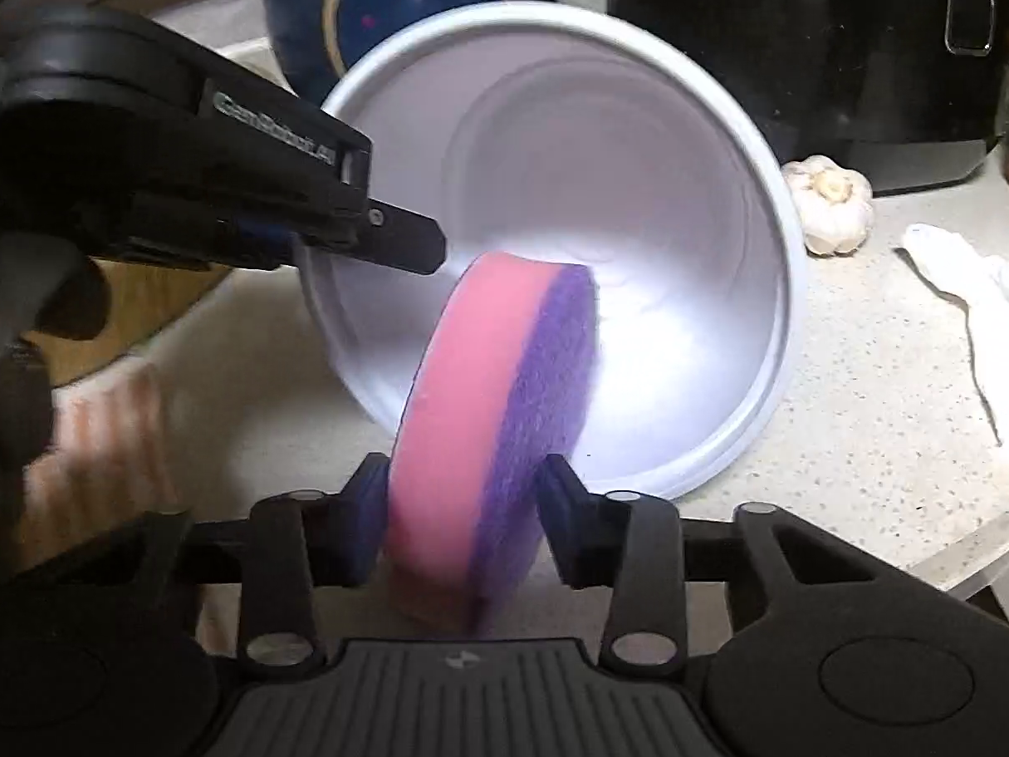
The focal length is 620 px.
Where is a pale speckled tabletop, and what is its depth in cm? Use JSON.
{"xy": [829, 425], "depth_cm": 19.6}
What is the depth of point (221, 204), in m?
0.13
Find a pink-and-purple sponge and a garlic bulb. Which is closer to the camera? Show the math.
Pink-and-purple sponge: pixel (497, 425), depth: about 11.3 cm
Garlic bulb: pixel (829, 192), depth: about 25.9 cm
Compare the depths: 11.3 < 25.9
Closer to the camera: pink-and-purple sponge
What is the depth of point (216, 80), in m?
0.11
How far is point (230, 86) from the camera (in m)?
0.11
